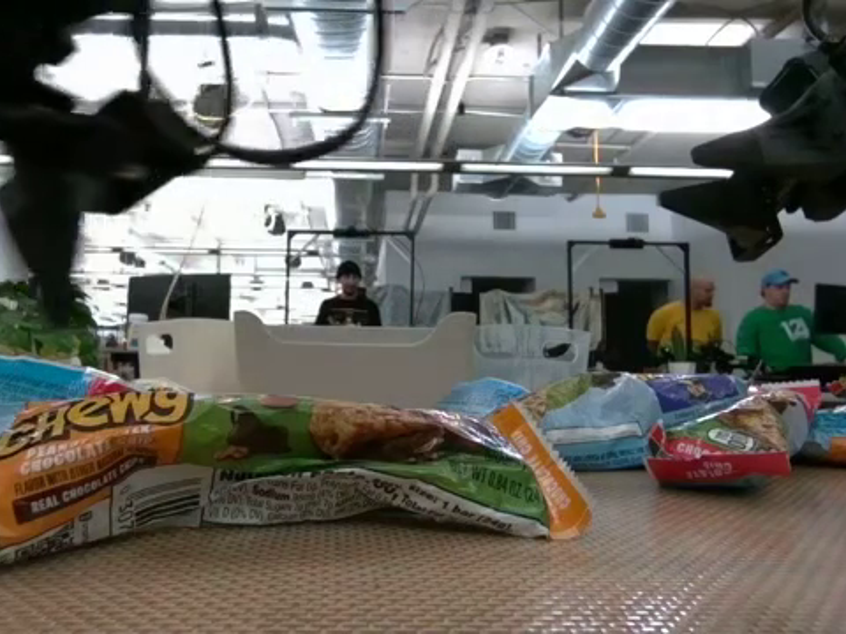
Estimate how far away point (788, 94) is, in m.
0.399
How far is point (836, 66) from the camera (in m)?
0.367
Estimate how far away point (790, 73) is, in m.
0.392
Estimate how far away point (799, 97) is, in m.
0.393
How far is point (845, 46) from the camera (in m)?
0.357
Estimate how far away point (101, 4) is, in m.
0.192
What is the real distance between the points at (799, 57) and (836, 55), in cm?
2.0
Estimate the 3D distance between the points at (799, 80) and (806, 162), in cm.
9.8
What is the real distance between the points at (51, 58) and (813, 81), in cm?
45.1
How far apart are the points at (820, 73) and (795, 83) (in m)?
0.019
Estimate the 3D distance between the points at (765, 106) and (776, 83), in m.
0.018
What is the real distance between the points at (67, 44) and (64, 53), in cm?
0.4
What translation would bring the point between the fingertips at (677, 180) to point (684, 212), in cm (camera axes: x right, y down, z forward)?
1.8, 1.7, 2.2
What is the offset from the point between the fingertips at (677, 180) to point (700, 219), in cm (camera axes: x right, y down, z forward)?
2.9, 2.2, 2.3
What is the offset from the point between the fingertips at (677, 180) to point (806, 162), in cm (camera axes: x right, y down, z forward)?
4.5, 0.2, -5.2
